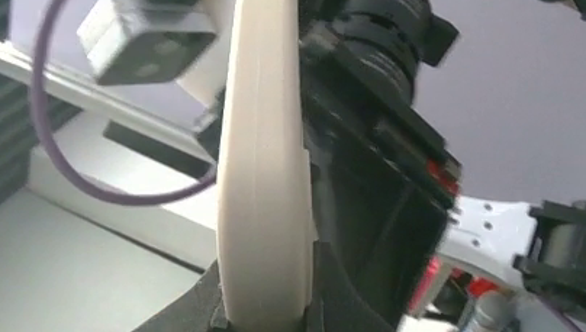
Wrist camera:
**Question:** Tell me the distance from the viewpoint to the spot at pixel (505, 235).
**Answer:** approx. 21 inches

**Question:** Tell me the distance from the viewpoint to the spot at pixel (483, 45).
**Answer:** approx. 30 inches

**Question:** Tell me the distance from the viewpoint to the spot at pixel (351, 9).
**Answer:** approx. 12 inches

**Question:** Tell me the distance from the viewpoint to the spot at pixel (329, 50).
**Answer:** approx. 10 inches

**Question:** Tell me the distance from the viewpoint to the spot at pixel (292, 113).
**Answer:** approx. 4 inches

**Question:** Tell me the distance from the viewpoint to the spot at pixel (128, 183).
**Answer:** approx. 142 inches

